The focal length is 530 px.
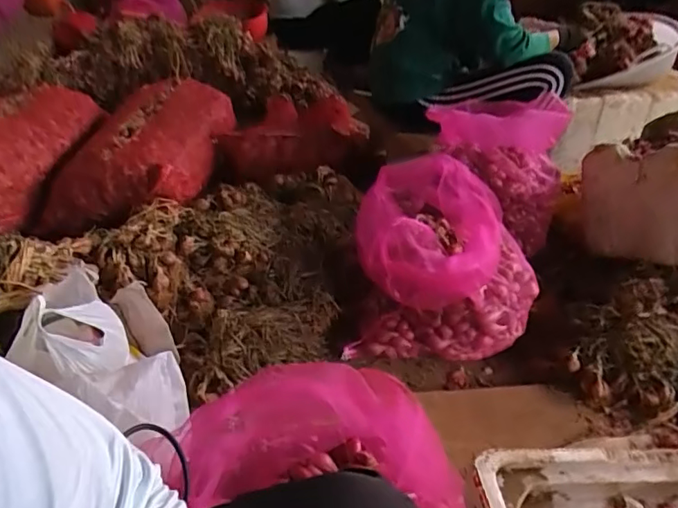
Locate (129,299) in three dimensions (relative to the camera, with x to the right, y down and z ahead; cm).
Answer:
(-41.0, 8.9, 101.4)

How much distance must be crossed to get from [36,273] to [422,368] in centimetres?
79.1

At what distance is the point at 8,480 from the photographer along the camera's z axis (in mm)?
225

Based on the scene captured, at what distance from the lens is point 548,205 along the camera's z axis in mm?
1276

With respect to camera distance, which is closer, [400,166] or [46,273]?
[46,273]

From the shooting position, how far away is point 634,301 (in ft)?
3.810

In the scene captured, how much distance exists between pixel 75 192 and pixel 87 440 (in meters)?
1.209

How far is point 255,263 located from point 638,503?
31.75 inches

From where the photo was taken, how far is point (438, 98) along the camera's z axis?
4.978ft

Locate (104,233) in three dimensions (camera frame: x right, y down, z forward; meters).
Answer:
(-0.509, -0.044, 1.119)

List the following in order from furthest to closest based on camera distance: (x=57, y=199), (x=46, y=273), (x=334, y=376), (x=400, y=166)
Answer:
(x=57, y=199) → (x=400, y=166) → (x=46, y=273) → (x=334, y=376)

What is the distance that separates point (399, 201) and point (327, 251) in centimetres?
20.7

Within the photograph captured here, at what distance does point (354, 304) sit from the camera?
1.150m

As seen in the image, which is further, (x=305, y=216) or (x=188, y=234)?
(x=305, y=216)

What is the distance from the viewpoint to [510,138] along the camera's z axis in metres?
1.314

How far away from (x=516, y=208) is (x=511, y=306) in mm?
303

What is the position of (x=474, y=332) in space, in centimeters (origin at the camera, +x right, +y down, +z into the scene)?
(26.2, 15.3, 104.9)

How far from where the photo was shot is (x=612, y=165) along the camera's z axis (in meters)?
1.264

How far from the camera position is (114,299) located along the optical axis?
101.4cm

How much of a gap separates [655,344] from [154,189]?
111.0 centimetres

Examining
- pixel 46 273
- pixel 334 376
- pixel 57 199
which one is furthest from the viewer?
pixel 57 199

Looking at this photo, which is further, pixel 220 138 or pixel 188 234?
pixel 220 138

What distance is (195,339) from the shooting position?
1055mm
